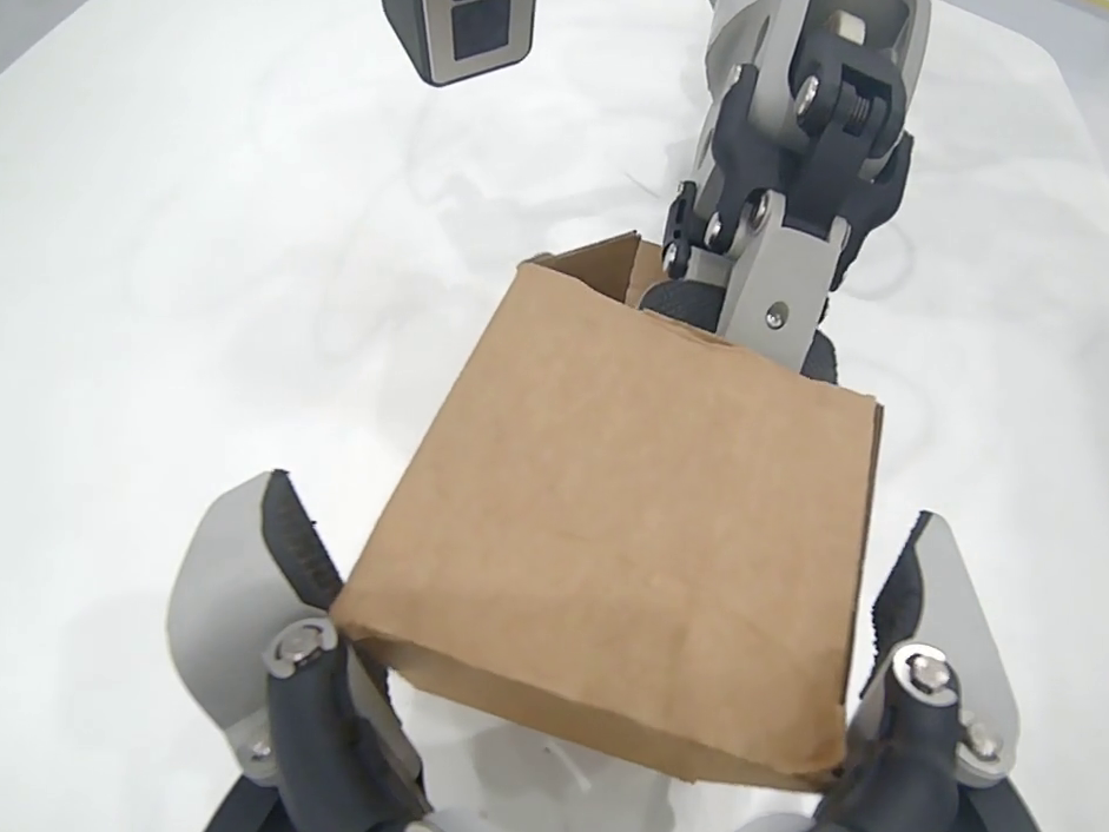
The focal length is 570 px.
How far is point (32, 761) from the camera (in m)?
0.13
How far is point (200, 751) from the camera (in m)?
0.14
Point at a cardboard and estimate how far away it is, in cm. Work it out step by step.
Position in the image: (614, 549)
Edge pixels: (440, 413), (850, 641)
Size in pixels = √((850 − 440)² + (641 − 413)²) = 469 px
Actual size ≈ 8.0 cm
Distance from the camera = focal length × actual size / size in pixels = 570 × 8.0 / 469 = 9.7 cm
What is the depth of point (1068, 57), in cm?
180.5
